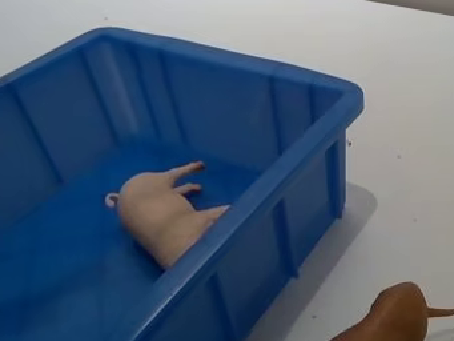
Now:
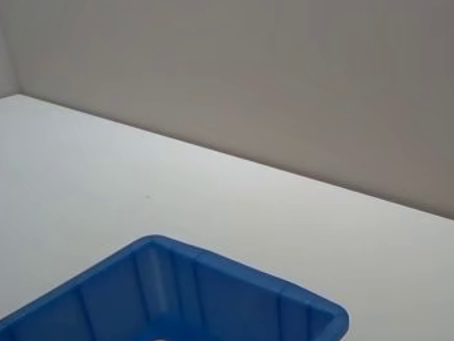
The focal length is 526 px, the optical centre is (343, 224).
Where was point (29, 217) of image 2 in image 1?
out of view
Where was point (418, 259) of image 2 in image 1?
[437, 61]
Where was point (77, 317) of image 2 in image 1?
[20, 129]
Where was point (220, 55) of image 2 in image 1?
out of view
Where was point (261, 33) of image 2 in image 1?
out of view
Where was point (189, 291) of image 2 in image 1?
[160, 97]
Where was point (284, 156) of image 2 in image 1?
out of view
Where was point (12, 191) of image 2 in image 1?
out of view
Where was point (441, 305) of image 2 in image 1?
out of view
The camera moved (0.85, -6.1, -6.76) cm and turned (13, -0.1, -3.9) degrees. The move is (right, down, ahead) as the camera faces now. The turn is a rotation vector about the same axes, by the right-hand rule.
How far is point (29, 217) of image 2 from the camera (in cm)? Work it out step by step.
In image 1: out of view, so can't triangulate
Estimated depth ≈ 55.5 cm
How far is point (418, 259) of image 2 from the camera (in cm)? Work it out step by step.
In image 1: (437, 61)
Lens distortion: small
With the camera's turn undone = (437, 61) rotated by (-13, 0.1, 3.9) degrees = (441, 192)
Parallax in y = 192 − 259 = -67 px
Pixels from centre = 192 − 224 = -32 px
Depth = (focal length × move down − pixels from centre × move ahead) / parallax = (526 × (-6.1) − (-32) × (-6.76)) / (-67) = (-3208.6 − 216.32) / (-67) = -3424.92 / (-67) = 51.1 cm
